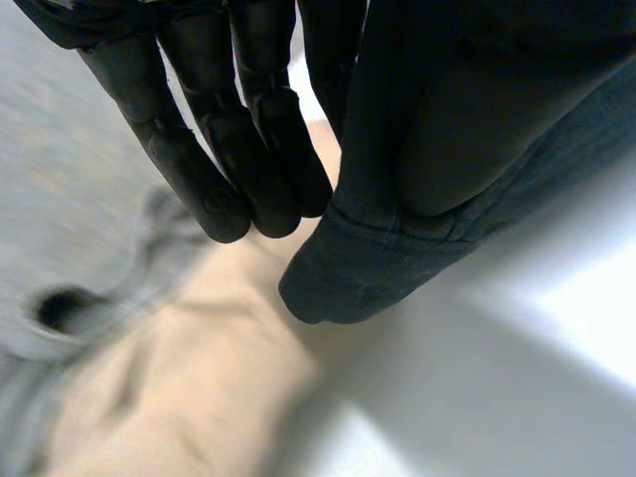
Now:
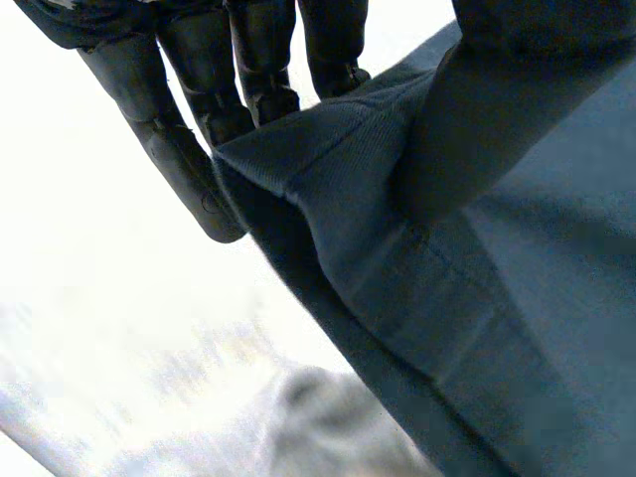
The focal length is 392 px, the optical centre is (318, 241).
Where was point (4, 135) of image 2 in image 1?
out of view
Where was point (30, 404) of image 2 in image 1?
out of view
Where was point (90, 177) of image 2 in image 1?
out of view
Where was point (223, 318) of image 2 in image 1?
[96, 172]
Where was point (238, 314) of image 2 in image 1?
[112, 165]
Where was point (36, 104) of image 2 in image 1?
out of view
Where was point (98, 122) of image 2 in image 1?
out of view
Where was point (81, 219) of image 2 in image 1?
out of view
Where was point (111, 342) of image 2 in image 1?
out of view
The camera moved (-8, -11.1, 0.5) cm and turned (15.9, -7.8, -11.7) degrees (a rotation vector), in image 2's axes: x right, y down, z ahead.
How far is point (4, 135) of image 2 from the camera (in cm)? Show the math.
Same point in image 1: out of view, so can't triangulate
Depth ≈ 47.8 cm
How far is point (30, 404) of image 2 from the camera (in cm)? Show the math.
Same point in image 1: out of view, so can't triangulate
Depth ≈ 53.0 cm
